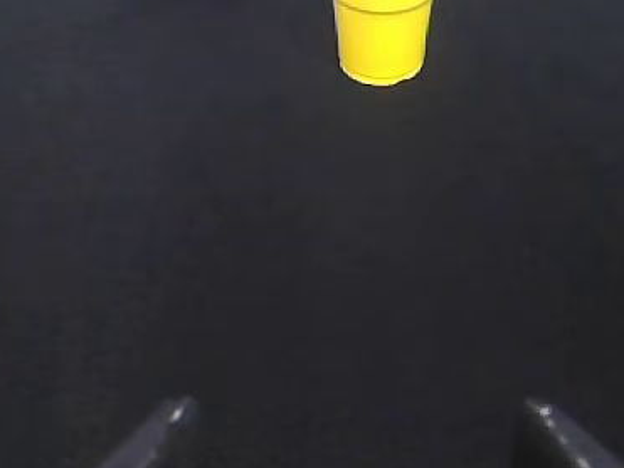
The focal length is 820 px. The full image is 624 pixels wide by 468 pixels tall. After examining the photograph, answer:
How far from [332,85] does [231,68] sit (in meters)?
0.060

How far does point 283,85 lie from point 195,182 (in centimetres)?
8.8

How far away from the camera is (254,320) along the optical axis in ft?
1.145

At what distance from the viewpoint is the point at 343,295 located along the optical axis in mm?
356

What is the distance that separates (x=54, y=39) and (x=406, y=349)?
0.983ft

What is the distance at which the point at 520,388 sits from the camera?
1.051 feet

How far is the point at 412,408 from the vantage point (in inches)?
12.46

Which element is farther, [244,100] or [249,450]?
[244,100]

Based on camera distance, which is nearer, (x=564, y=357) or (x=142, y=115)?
(x=564, y=357)

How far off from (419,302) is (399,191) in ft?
0.224

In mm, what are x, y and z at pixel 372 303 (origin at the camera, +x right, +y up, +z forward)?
(26, -30, 352)

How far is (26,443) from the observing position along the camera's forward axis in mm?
315

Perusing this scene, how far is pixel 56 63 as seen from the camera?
0.483 m

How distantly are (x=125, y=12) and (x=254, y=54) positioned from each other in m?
0.095

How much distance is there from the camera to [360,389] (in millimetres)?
323

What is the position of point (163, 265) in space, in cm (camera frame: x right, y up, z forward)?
(-6.6, -1.4, 37.3)

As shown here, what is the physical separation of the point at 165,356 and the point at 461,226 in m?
0.145

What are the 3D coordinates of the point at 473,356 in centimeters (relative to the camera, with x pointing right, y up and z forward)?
(6.5, -4.9, 33.1)

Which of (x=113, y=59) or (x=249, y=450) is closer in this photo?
(x=249, y=450)

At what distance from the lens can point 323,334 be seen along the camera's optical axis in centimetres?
34.2

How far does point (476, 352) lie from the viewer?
33.2cm
